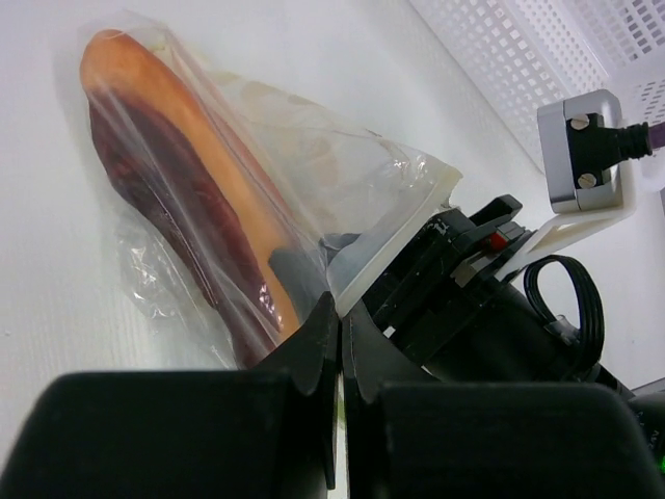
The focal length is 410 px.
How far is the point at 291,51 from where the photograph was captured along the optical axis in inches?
13.37

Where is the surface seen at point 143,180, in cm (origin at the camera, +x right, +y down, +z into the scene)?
(-12.9, -4.7, 26.9)

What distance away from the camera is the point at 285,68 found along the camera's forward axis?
336 millimetres

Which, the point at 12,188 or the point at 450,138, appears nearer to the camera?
the point at 12,188

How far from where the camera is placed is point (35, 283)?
0.826 feet

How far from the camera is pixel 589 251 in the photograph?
0.459 metres

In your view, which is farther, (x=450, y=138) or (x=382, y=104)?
(x=450, y=138)

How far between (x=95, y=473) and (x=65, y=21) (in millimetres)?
345

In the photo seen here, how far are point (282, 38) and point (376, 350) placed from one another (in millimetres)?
320

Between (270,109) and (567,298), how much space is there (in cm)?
36.2

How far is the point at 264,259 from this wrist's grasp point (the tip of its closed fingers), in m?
0.116

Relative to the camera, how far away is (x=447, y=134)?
395 mm

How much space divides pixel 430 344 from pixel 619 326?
418 millimetres

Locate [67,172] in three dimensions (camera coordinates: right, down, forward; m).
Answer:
(-0.179, -0.052, 0.265)

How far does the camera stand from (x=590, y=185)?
0.451 ft

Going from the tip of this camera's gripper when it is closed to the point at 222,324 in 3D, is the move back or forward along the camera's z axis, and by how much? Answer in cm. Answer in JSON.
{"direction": "forward", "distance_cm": 13.8}

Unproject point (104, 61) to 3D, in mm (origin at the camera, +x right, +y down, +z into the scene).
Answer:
(-155, -125, 266)

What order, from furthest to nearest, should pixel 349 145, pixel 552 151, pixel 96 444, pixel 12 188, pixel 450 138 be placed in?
pixel 450 138, pixel 349 145, pixel 12 188, pixel 552 151, pixel 96 444

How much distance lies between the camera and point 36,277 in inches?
9.94

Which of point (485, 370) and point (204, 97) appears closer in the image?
point (485, 370)

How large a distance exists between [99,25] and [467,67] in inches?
12.44

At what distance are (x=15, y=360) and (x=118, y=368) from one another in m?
0.057

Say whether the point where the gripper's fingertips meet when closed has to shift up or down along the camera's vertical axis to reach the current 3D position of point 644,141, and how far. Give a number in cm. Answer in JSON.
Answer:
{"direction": "up", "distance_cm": 5.3}

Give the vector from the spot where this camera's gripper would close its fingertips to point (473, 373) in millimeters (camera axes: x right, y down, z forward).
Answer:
(56, 33, 21)

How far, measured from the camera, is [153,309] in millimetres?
276

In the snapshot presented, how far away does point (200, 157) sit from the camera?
0.265 meters

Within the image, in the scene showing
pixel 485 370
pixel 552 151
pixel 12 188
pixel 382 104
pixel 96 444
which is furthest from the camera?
pixel 382 104
